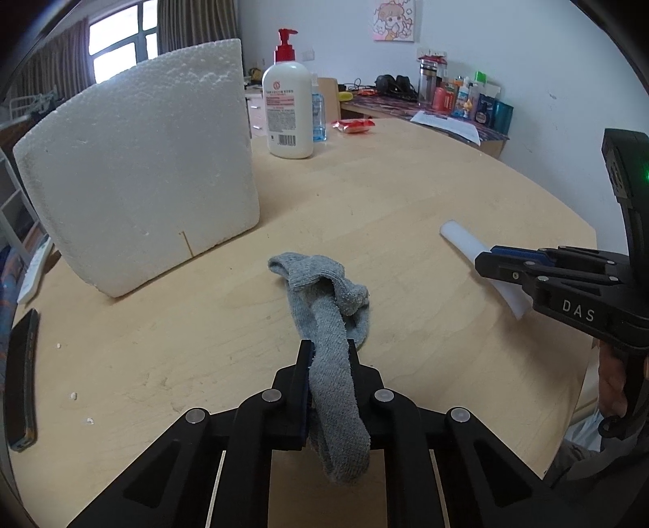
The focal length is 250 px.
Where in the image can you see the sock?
(324, 293)
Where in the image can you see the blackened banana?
Blackened banana not found.
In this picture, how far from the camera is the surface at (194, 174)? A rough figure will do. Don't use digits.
Fourteen centimetres.
